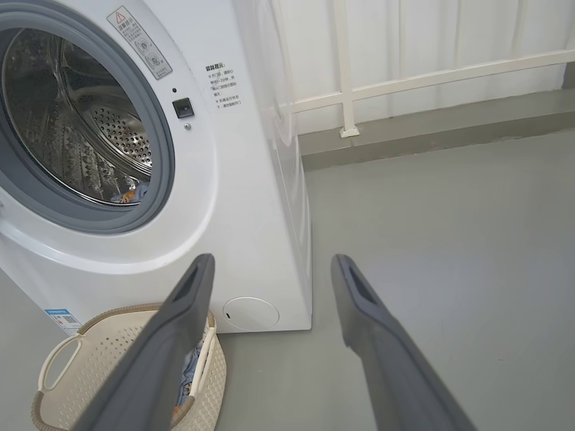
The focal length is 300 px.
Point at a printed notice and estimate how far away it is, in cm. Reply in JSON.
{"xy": [222, 78], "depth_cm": 31.8}
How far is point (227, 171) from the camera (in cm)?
38.0
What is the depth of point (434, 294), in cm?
57.6
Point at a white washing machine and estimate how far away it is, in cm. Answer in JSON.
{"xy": [145, 91], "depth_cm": 34.9}
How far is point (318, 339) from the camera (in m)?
0.56
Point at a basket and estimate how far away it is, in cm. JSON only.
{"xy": [105, 337], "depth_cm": 56.0}
